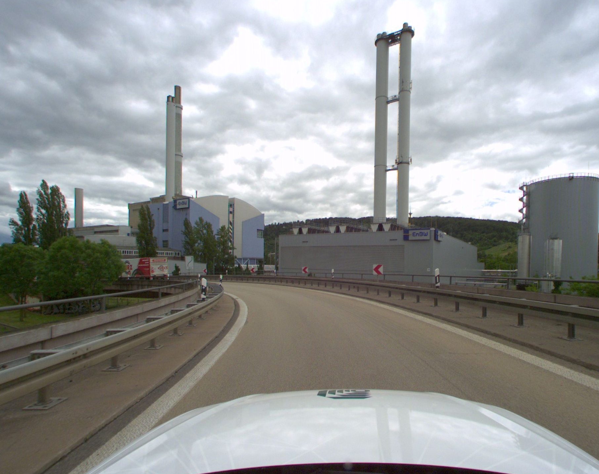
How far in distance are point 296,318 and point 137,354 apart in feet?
16.6

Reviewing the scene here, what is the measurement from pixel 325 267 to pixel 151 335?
64146mm

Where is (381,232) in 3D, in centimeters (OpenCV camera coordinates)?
(1631, -88, 6179)

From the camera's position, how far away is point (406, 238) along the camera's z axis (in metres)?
58.4

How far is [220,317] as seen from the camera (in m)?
10.6

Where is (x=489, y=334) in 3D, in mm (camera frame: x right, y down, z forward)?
(3961, 1968, 6103)

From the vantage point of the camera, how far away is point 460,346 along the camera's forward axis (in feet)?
17.5

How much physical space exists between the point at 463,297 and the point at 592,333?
3.15 m

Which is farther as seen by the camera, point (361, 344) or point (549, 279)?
point (549, 279)

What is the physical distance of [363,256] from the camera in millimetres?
64000

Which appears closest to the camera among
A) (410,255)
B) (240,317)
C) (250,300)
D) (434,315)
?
(434,315)

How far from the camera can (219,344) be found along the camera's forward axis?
22.6 ft

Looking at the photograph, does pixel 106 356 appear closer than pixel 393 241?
Yes

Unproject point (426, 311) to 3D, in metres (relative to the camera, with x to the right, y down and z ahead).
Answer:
(3.92, 2.23, 9.28)

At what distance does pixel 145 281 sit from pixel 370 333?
3623cm

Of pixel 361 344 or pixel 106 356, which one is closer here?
pixel 106 356

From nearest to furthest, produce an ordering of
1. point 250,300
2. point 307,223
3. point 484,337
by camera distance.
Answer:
point 484,337 < point 250,300 < point 307,223

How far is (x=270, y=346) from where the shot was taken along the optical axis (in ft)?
21.5

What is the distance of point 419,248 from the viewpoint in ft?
187

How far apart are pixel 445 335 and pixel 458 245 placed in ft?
257

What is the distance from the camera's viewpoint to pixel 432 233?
5582 centimetres

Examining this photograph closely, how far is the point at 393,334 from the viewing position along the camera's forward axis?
6.81 meters

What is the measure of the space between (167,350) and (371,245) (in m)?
59.2
